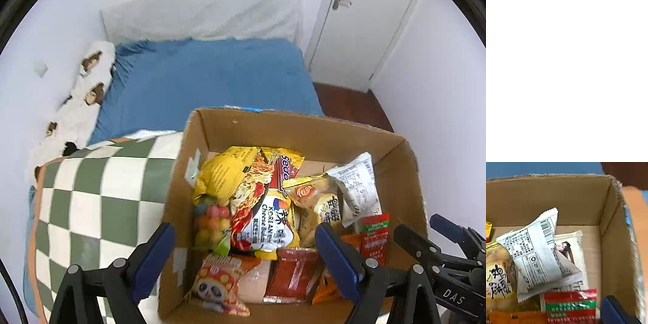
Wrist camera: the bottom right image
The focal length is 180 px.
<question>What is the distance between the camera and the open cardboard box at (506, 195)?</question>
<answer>Seen from the camera, the open cardboard box at (506, 195) lies at a depth of 0.202 m.</answer>
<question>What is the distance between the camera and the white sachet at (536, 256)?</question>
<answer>Seen from the camera, the white sachet at (536, 256) lies at a depth of 0.189 m.</answer>
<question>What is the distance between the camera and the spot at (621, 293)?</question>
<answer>Seen from the camera, the spot at (621, 293) lies at a depth of 0.166 m.</answer>
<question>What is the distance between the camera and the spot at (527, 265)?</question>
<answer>Seen from the camera, the spot at (527, 265) lies at a depth of 0.189 m.</answer>
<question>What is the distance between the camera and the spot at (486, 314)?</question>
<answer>Seen from the camera, the spot at (486, 314) lies at a depth of 0.207 m.</answer>
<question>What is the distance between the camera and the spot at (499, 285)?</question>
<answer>Seen from the camera, the spot at (499, 285) lies at a depth of 0.199 m.</answer>
